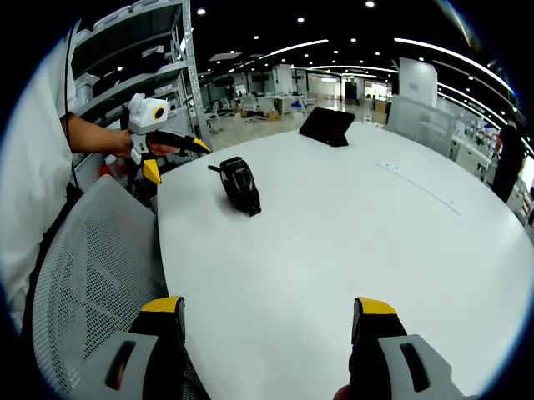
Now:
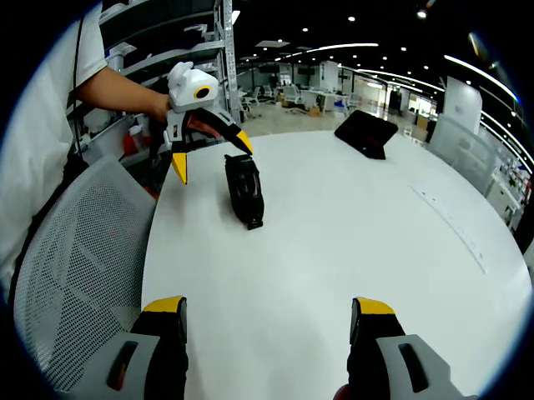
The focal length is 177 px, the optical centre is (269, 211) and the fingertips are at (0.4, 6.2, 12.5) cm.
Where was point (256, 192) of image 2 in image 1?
[251, 185]
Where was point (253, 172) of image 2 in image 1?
[246, 168]
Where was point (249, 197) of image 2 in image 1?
[246, 190]
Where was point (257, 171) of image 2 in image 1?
[248, 167]
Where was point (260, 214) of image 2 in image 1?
[257, 202]
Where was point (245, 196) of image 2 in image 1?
[243, 189]
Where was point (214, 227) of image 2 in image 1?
[219, 221]
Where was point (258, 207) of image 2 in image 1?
[254, 197]
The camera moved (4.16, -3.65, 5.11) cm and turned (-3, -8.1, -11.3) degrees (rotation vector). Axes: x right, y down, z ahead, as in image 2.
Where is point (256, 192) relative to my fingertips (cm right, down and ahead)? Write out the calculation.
Same point in image 1: (251, 185)
Lens distortion: small
Without the rotation = (251, 185) rotated by (3, 8.1, 11.3) degrees = (282, 175)
Disparity in x = 282 - 256 = 26 px
Pixels from centre = 282 - 269 = 13 px
Depth = (focal length · move right - pixels from centre · move ahead) / disparity = (177 · 4.16 - 13 · 5.11) / 26 = (736.32 - 66.43) / 26 = 669.89 / 26 = 25.8 cm
Right of the camera = (x - centre x) · depth / focal length = (256 - 269) · 25.8 / 177 = -1.9 cm
Down from the camera = (y - centre y) · depth / focal length = (192 - 211) · 25.8 / 177 = -2.8 cm
From the fingertips = (right, down, depth) - fingertips = (-1.9, -2.8, 25.8) - (0.4, 6.2, 12.5) = (-2.3, -9.0, 13.3) cm
Would the fingertips close on that exact spot? no
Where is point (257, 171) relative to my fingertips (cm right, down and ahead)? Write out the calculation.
Same point in image 1: (248, 167)
Lens distortion: small
Without the rotation = (248, 167) rotated by (3, 8.1, 11.3) degrees = (283, 156)
Disparity in x = 283 - 257 = 26 px
Pixels from centre = 283 - 269 = 14 px
Depth = (focal length · move right - pixels from centre · move ahead) / disparity = (177 · 4.16 - 14 · 5.11) / 26 = (736.32 - 71.54) / 26 = 664.78 / 26 = 25.6 cm
Right of the camera ≈ -1.8 cm
Down from the camera ≈ -5.9 cm
From the fingertips = (right, down, depth) - fingertips = (-1.8, -5.9, 25.6) - (0.4, 6.2, 12.5) = (-2.2, -12.1, 13.1) cm
Would the fingertips close on that exact spot? no
